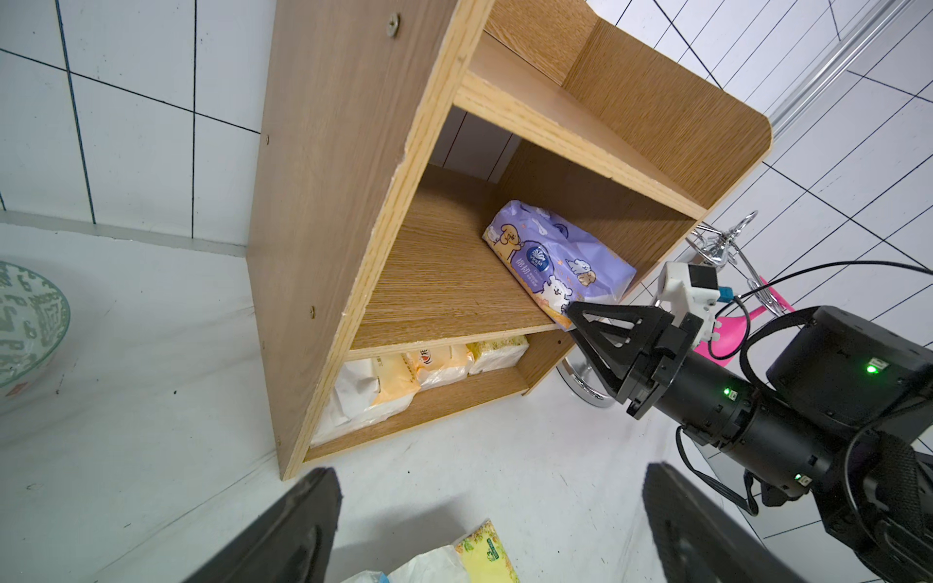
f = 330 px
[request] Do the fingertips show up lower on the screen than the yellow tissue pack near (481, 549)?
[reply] no
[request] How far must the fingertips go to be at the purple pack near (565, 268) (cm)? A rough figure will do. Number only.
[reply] 24
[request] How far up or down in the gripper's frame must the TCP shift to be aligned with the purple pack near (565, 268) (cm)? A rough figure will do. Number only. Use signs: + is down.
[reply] 3
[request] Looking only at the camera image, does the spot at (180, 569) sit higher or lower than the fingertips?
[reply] lower
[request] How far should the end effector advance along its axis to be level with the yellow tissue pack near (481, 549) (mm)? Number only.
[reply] 90
